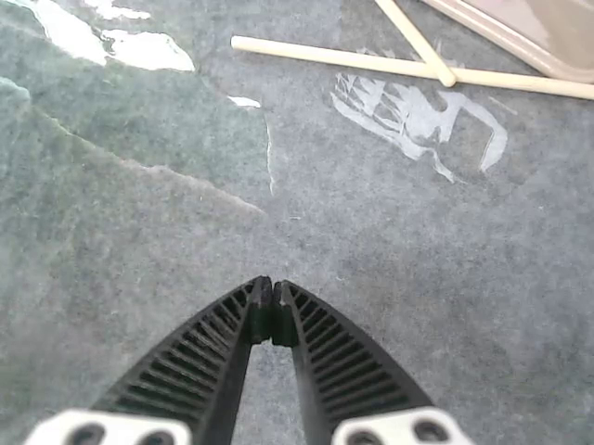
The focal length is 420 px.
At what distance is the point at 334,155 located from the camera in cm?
17.8

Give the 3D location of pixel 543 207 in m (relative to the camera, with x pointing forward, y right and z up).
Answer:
(0.163, 0.096, 0.004)

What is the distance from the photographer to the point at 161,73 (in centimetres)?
19.9

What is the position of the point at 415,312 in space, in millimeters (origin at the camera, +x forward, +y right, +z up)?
(161, 47, -36)

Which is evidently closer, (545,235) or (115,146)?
(545,235)

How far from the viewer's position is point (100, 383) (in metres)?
0.17

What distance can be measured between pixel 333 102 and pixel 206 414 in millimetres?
140

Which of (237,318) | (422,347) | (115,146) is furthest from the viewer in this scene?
(115,146)

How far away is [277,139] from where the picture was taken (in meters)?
0.18

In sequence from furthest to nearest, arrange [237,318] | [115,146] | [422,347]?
[115,146]
[422,347]
[237,318]

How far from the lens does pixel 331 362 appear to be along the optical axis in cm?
9.6

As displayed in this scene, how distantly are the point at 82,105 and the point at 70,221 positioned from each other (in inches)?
2.21

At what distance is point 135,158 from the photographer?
0.19 m

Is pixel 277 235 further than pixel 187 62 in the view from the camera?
No

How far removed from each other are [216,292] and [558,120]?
15.4 cm

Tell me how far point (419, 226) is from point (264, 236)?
0.06 metres

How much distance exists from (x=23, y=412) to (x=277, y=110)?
6.49 inches

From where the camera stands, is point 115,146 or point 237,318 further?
point 115,146

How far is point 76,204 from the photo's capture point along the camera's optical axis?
0.622 feet

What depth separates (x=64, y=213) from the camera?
0.19 m

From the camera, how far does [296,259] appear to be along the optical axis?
17.1 cm

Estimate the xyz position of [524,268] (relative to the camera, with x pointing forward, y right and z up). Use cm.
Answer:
(15.9, 8.7, -1.9)

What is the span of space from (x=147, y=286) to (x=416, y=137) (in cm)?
12.8
